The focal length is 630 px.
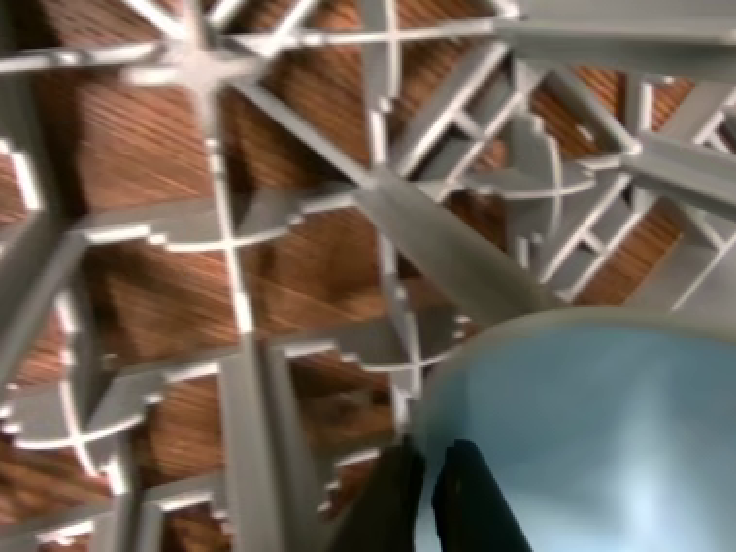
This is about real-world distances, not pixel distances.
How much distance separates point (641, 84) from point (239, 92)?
0.103 metres

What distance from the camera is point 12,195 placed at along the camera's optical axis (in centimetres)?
14.7

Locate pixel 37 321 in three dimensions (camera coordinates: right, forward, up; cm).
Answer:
(-5.3, 10.9, -0.7)

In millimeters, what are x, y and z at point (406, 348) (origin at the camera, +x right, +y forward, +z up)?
(11, 169, -19)

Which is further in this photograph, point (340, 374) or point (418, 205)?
point (340, 374)

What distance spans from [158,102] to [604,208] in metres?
0.115

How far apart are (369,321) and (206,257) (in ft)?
0.154

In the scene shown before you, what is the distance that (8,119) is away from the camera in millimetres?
126

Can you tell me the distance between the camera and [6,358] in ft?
0.311

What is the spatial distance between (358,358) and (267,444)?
0.165 ft

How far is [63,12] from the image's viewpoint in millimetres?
134

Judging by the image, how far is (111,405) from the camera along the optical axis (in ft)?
0.492

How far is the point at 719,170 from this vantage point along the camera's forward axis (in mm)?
140

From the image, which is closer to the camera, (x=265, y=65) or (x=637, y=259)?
(x=265, y=65)

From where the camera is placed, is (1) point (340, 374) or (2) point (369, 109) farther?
(1) point (340, 374)

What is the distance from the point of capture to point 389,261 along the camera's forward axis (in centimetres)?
17.1

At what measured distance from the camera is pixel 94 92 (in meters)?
0.141
